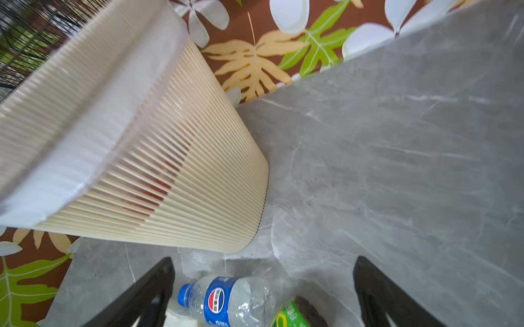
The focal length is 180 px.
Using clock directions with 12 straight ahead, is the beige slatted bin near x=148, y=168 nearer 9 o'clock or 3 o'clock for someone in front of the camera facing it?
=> 3 o'clock
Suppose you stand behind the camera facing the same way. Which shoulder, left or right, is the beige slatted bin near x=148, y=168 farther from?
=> right
